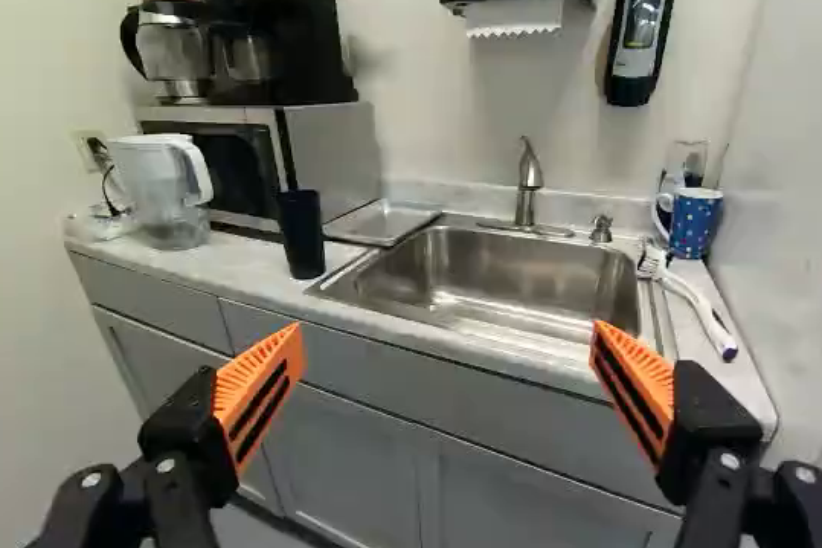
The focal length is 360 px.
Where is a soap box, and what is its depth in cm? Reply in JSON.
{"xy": [644, 22], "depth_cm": 71.3}
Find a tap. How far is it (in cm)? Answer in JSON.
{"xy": [529, 174], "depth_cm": 92.6}
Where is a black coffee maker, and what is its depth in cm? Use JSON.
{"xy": [295, 22], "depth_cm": 81.9}
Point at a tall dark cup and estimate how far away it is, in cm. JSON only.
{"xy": [304, 240], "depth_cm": 71.5}
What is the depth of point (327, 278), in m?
0.726
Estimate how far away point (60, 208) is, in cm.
91.7
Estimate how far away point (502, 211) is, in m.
1.024
